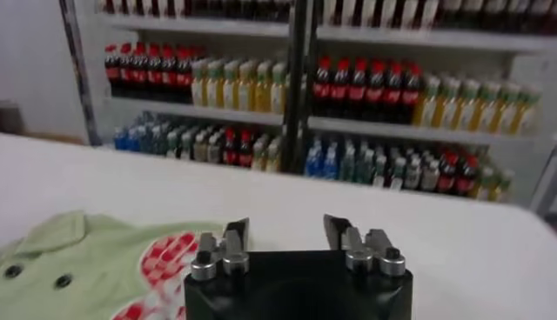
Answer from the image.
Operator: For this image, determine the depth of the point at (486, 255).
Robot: 37.9 centimeters.
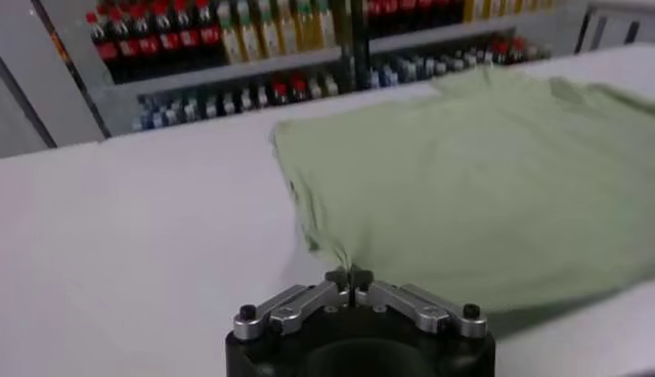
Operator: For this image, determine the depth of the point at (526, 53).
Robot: 147.4 centimeters.
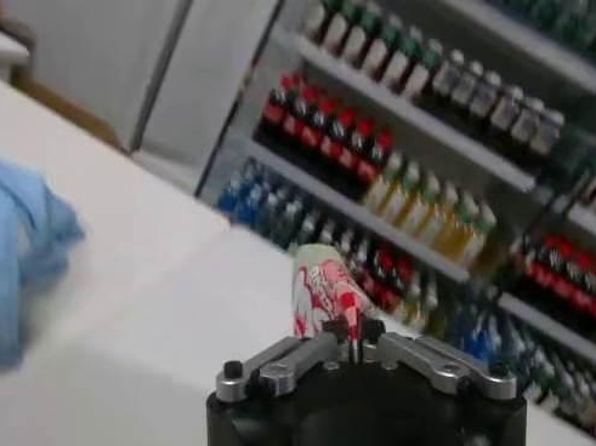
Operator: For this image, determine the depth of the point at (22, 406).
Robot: 29.3 centimeters.
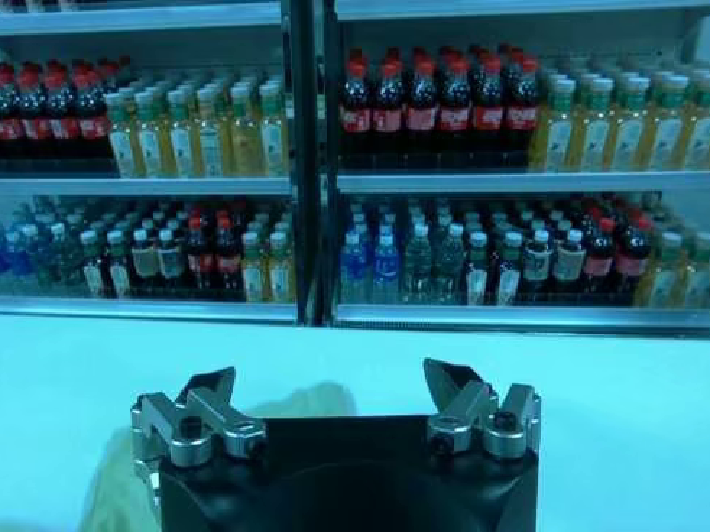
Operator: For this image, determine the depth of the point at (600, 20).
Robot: 124.2 centimeters.
